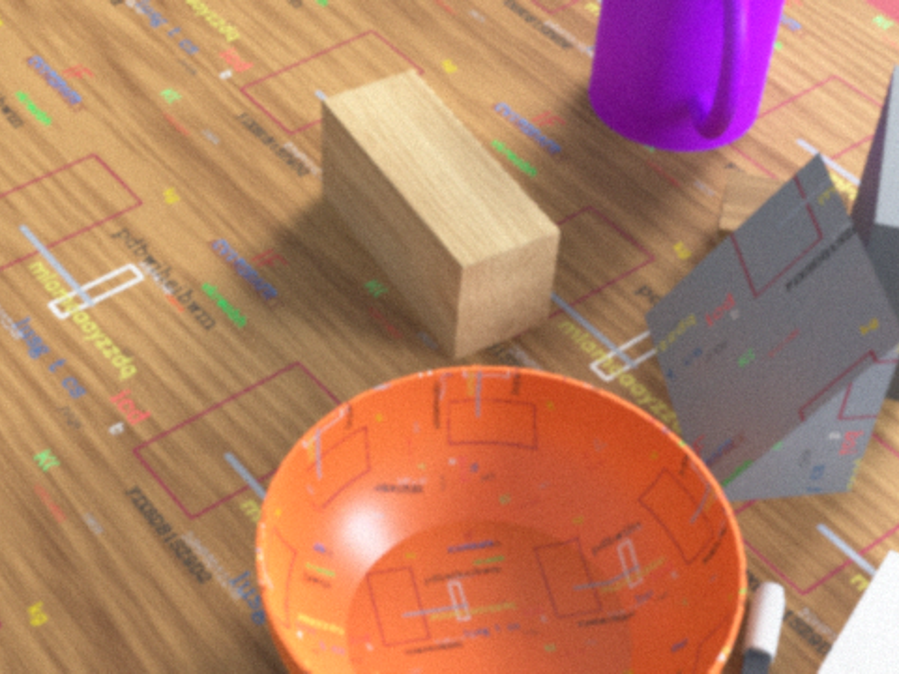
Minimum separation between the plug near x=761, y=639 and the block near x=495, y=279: 14.4 centimetres
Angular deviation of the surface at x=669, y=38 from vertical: 0°
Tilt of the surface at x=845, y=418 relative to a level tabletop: 90°
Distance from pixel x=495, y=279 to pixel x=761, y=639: 16.5 centimetres
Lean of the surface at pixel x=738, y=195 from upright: 90°
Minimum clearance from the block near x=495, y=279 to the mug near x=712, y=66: 9.0 centimetres
